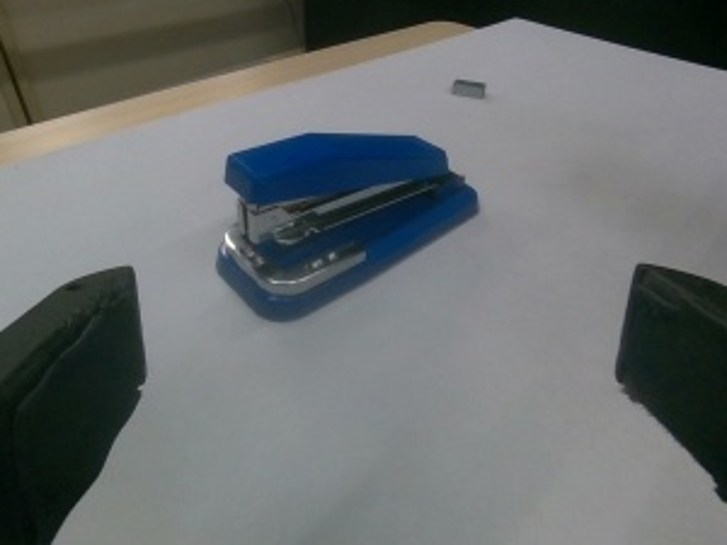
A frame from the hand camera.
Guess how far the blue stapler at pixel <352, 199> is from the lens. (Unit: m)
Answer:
0.239m.
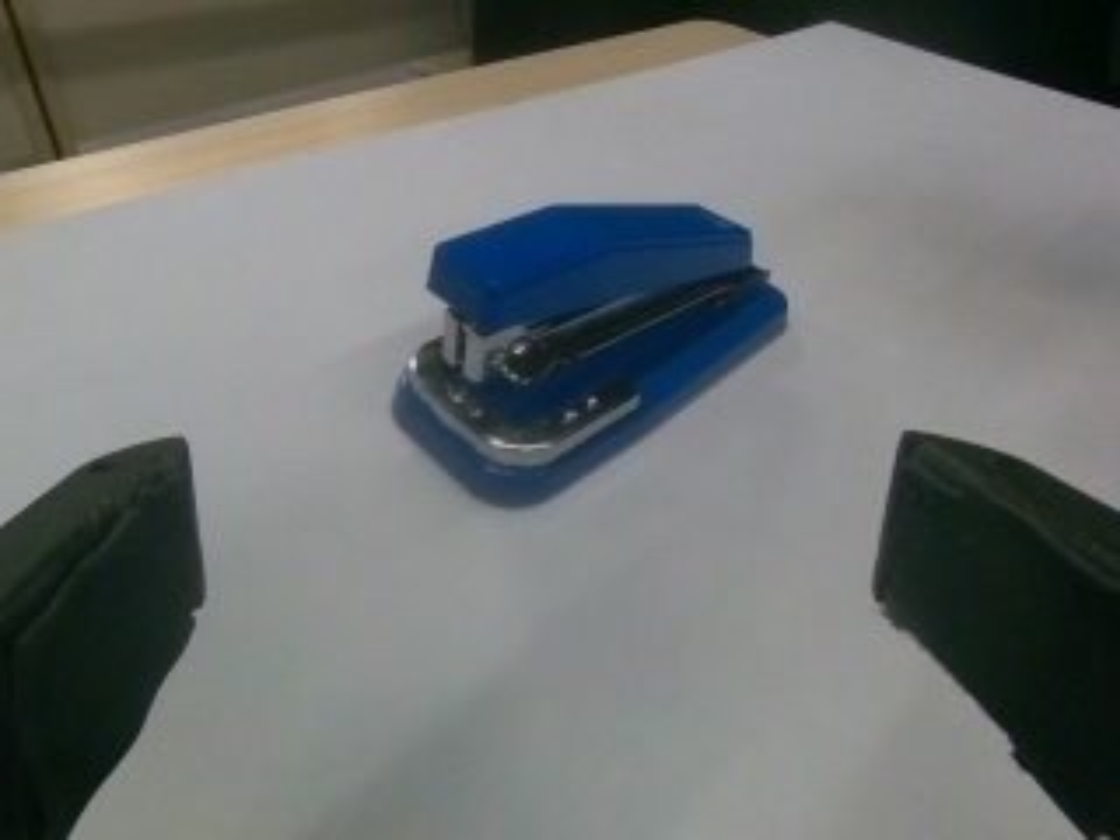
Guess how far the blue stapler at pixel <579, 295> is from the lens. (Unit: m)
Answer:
0.188m.
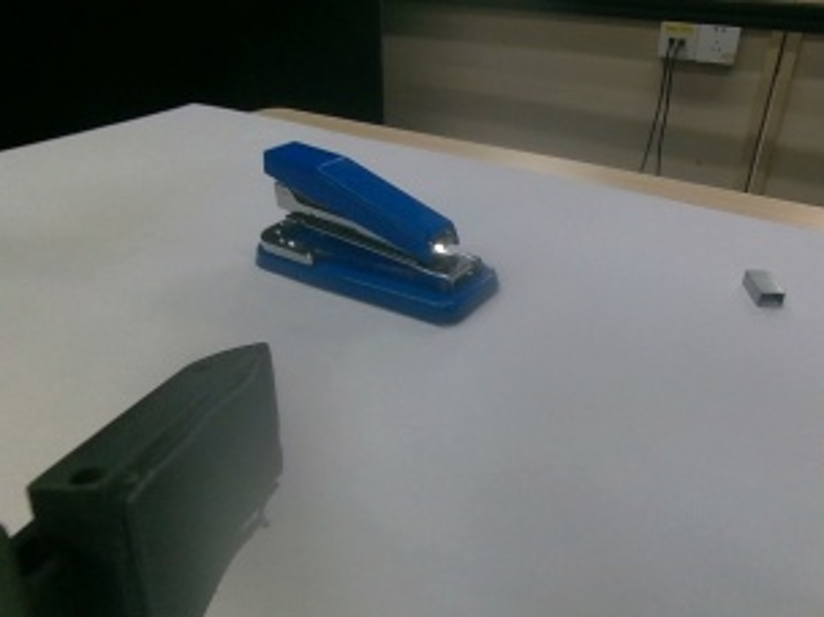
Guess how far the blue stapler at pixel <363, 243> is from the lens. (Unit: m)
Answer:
0.300m.
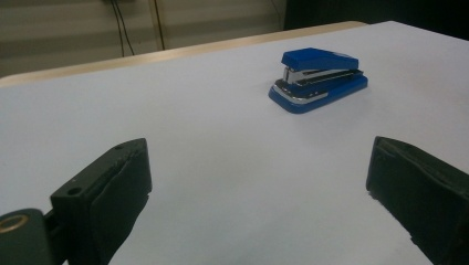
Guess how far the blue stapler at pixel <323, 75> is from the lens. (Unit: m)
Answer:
0.288m.
